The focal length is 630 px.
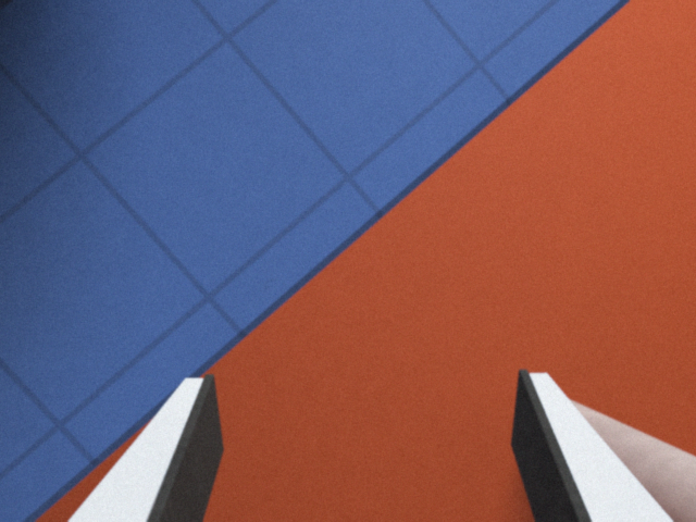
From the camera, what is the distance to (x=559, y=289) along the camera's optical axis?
85.8 centimetres

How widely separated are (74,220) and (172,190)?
0.025 meters

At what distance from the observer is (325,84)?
0.168 m

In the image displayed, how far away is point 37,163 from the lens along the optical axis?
16.3 cm

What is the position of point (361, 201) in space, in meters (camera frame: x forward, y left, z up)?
(0.168, -0.004, 0.016)

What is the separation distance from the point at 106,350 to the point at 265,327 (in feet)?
2.201

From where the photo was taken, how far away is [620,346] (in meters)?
0.862

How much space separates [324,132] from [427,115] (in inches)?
1.12

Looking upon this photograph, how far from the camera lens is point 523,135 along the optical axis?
0.860 m

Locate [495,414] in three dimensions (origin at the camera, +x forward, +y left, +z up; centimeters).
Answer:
(84.7, -20.1, -20.9)

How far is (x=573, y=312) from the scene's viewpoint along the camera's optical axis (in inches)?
33.79

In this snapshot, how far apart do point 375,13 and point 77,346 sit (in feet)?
0.381

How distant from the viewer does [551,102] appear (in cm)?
86.4

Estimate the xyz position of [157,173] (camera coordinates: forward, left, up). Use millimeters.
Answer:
(165, 49, 22)

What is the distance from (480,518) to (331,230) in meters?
0.784

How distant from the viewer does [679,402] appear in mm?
865

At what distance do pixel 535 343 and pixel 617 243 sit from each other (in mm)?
183

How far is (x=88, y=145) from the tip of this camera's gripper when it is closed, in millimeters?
115

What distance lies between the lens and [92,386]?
0.532 feet
